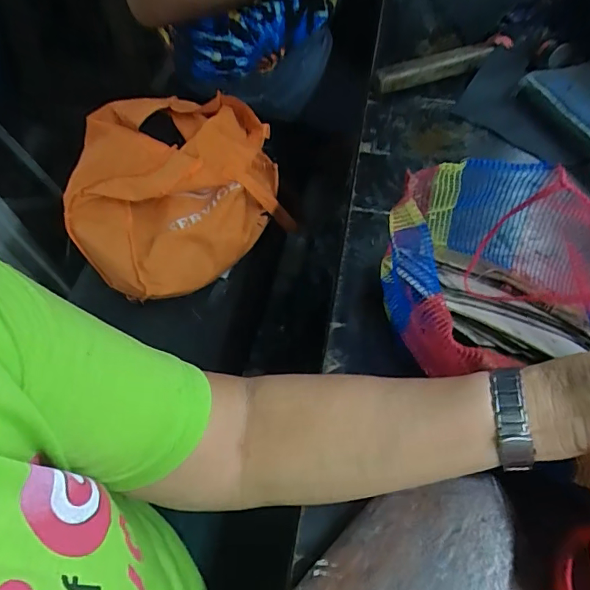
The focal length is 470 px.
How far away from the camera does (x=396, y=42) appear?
61.5 centimetres

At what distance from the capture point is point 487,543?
0.32 metres

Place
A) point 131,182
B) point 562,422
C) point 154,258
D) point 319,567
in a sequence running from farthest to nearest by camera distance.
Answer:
point 131,182 > point 154,258 > point 319,567 > point 562,422

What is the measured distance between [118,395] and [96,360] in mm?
21

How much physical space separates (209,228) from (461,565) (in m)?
0.50

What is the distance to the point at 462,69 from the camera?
0.54m

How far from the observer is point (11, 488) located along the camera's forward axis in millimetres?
187

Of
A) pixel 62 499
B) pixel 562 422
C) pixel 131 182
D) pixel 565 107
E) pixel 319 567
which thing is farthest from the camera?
pixel 131 182

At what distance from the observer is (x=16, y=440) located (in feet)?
0.64

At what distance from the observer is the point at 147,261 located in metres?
0.62

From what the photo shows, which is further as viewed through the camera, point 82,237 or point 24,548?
point 82,237

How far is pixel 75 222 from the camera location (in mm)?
701

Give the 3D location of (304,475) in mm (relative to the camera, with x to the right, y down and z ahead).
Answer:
(6, 113, 298)

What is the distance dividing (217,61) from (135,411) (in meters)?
0.77

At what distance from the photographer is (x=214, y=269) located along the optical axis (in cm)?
66.7

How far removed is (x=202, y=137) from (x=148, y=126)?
0.426 feet

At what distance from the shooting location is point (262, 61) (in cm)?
81.3

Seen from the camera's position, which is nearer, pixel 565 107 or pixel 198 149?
pixel 565 107

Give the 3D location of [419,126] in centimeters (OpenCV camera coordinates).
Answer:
(14.1, -19.1, 53.7)

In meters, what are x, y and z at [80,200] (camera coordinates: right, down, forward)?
(-0.312, -0.138, 0.689)

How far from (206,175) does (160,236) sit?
108 mm

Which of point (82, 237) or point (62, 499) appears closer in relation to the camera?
point (62, 499)

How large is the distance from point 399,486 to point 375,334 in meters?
0.14
